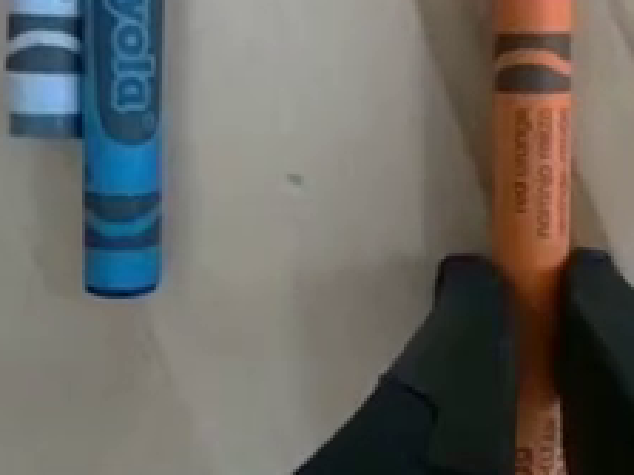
The orange crayon located at (527,132) or the surface at (21,169), farther from camera?

The surface at (21,169)

Compute the depth of the surface at (32,123) in camera coordinates. Measure in millimetres.

107 mm

Given 80 mm, is the surface at (308,21) nearer the camera than that?

No

How far away from the viewer does the surface at (308,322) sit, in millimetres?

115 mm

Is distance camera to the surface at (288,319) smaller than 90 mm?

No

depth of the surface at (336,29)
Measure in millimetres.

105 mm

Quick one: depth of the surface at (112,436), in millimetres?

124 mm

